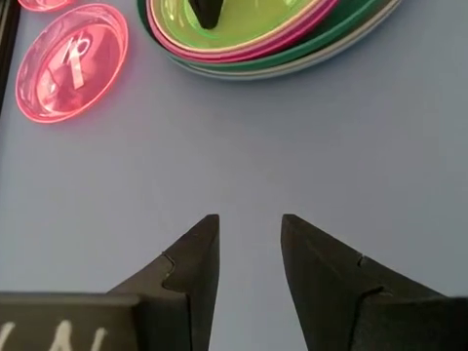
how do i move the hand so it points straight at the hot pink plate at (74, 58), left/right and up/down
Left: 186 millimetres, up: 62 millimetres

What vertical offset, in the gripper frame, lies between the translucent green plate at (252, 18) and the gripper's approach axis?
Up: 93 millimetres

How far does the translucent green plate at (252, 18) lie from the point of view of this shot?
267 millimetres

Along the approach axis only, how far from the fingertips to the hot pink plate at (74, 58)?
298 millimetres

How far does the translucent green plate at (252, 18) sit to either side of the jaws?
Right: 14 millimetres

